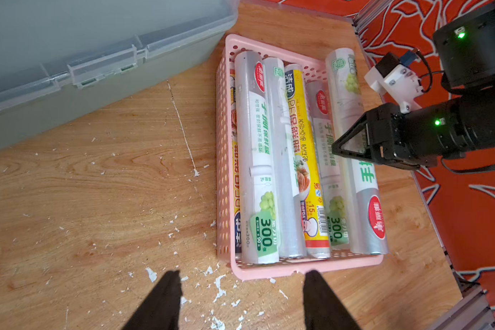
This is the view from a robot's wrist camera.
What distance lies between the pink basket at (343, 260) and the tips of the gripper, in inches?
12.1 in
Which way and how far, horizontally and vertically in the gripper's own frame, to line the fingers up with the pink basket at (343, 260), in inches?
right by 5.9 in, then down by 8.0 in
